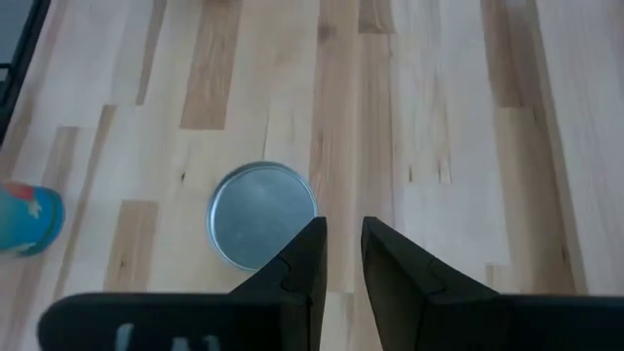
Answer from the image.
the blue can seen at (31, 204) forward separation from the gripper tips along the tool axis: 146 mm
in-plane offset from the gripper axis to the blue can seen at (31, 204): 253 mm left, 58 mm down
